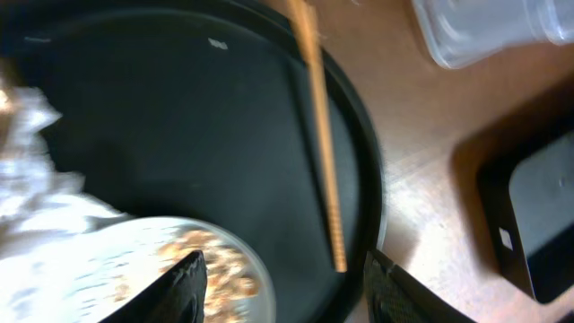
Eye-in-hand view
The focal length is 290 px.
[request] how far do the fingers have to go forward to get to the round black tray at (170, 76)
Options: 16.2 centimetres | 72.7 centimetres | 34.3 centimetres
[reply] 16.2 centimetres
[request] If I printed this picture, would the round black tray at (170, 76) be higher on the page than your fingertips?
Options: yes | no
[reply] yes
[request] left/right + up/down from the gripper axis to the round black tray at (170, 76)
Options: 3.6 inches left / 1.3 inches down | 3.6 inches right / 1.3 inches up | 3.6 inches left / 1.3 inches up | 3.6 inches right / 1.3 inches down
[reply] 3.6 inches left / 1.3 inches up
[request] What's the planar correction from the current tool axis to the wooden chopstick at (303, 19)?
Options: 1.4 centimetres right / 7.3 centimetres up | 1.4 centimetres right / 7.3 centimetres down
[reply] 1.4 centimetres right / 7.3 centimetres up
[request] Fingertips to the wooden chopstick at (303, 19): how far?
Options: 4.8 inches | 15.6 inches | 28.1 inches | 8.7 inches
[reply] 8.7 inches
